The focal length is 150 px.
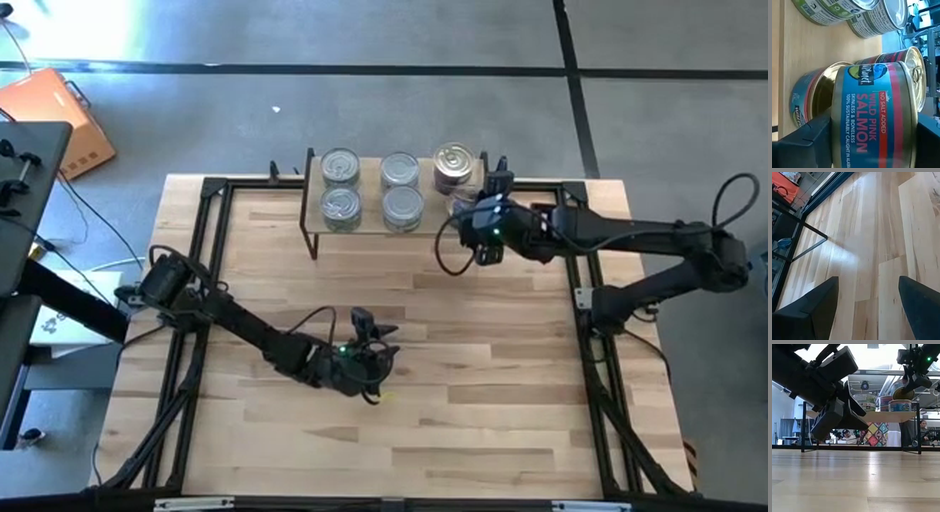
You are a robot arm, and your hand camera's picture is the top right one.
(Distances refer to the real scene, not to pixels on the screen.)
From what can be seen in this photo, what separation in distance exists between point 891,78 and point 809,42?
122 millimetres

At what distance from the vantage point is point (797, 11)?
0.531 feet

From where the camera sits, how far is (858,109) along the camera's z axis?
0.077 metres

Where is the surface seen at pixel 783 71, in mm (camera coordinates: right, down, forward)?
(-72, -12, 149)

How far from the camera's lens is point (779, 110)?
150 mm

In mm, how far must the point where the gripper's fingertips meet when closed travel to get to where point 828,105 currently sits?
39

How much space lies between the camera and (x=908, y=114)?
0.247ft

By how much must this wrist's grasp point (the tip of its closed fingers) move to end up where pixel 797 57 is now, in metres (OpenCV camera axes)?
(-0.072, -0.047, 0.051)

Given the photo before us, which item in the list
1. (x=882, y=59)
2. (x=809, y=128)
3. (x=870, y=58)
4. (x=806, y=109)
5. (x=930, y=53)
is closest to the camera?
(x=809, y=128)

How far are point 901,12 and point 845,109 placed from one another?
0.205 m

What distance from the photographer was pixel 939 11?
318.7 centimetres

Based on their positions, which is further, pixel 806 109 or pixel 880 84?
pixel 806 109

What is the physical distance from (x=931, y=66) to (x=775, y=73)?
282.3 cm

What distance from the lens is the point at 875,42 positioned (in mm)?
282

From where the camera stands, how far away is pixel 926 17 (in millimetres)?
3444

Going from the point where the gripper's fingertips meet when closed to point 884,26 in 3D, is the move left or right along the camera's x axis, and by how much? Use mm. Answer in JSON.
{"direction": "right", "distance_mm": 29}

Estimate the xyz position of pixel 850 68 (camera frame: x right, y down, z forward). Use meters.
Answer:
(-0.003, -0.010, 0.096)

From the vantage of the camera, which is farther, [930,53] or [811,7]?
[930,53]

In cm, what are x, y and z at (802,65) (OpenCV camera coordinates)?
(-5.8, -2.0, 16.5)

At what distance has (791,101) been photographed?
0.147m

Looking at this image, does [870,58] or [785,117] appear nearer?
[785,117]

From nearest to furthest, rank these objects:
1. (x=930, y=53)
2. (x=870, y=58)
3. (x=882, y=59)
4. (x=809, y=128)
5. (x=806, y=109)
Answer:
(x=809, y=128)
(x=806, y=109)
(x=882, y=59)
(x=870, y=58)
(x=930, y=53)

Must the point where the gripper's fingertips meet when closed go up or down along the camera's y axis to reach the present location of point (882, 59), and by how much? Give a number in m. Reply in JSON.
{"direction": "up", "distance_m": 0.049}

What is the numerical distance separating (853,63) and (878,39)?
92 millimetres

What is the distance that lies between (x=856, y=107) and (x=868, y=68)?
2.7cm

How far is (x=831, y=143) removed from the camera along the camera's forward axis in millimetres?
80
